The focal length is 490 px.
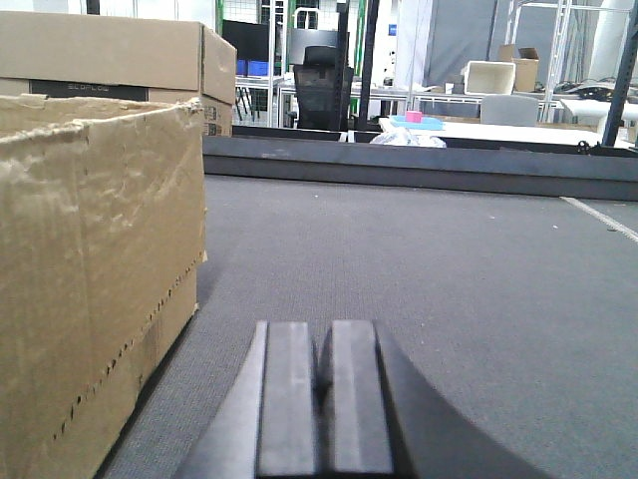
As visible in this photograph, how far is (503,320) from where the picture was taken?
48.5 cm

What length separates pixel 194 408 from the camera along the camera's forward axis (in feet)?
1.114

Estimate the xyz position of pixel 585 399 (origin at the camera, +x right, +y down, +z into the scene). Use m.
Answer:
(0.198, 0.132, 0.371)

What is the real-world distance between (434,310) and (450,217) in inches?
13.44

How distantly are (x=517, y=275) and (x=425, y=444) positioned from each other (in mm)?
567

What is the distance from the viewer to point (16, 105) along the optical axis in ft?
1.455

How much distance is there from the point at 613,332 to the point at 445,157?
0.614 metres

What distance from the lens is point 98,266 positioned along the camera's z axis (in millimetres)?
256

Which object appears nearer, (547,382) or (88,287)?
(88,287)

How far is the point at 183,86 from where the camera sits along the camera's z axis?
3.544ft

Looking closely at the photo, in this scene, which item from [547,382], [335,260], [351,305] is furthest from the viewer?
[335,260]

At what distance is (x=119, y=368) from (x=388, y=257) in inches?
15.56

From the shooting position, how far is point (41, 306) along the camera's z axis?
213 millimetres

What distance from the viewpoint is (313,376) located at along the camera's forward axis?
0.094m

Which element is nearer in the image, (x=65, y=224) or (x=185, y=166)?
(x=65, y=224)

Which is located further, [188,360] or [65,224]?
[188,360]

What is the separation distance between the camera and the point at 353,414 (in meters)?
0.084

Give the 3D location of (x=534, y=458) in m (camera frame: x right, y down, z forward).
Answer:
(0.137, 0.150, 0.316)

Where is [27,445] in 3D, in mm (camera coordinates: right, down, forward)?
(-124, 95, 211)

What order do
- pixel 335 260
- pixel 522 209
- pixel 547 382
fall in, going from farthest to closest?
1. pixel 522 209
2. pixel 335 260
3. pixel 547 382

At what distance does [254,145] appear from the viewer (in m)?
1.061

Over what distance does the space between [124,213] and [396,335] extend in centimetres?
26.9

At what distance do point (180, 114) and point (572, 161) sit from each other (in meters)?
0.877
